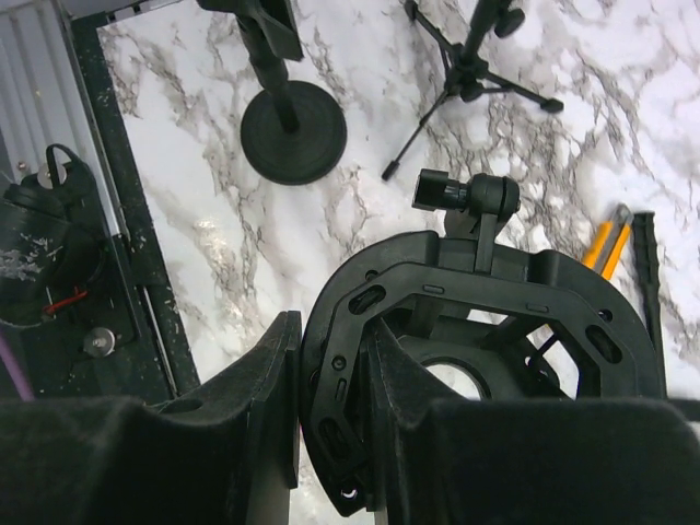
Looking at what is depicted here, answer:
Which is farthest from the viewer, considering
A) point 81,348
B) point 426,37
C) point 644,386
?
point 426,37

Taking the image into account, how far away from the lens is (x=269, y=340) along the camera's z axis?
111 mm

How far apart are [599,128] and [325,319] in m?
0.45

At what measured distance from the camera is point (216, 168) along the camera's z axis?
17.61 inches

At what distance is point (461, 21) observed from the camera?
463mm

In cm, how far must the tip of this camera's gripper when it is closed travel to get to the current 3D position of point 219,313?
30.9

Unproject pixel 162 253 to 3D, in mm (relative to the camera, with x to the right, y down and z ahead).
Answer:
(-196, -12, 439)

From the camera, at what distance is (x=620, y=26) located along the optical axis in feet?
1.51

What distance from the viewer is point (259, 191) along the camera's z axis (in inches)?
17.47

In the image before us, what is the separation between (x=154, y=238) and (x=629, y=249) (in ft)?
1.59

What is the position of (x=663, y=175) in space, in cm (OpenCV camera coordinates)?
(32.2, -9.3, 44.1)

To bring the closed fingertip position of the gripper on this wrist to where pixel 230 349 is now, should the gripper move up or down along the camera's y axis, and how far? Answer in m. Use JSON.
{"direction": "down", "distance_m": 0.064}

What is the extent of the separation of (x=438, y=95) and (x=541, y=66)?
0.386ft

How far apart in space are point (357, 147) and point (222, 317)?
0.729 ft

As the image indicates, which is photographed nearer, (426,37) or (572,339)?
(572,339)

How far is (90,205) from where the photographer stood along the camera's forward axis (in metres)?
0.44

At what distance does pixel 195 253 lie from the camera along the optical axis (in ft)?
1.44

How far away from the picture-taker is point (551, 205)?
43.8cm

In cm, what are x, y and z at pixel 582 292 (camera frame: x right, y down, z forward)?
(6.8, 0.8, 12.7)

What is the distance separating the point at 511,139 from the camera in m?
0.45

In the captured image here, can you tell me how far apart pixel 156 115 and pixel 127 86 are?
0.155ft

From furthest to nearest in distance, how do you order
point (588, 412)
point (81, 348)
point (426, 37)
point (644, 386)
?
point (426, 37) → point (81, 348) → point (644, 386) → point (588, 412)

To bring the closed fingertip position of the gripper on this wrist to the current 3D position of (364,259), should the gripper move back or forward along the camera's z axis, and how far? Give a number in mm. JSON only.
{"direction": "back", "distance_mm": 18}

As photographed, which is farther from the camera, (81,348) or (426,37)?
(426,37)

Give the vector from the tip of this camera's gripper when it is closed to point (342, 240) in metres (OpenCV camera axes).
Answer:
(-0.004, -0.045, 0.288)

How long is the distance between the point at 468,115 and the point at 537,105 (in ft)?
0.24

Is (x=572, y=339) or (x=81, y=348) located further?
(x=81, y=348)
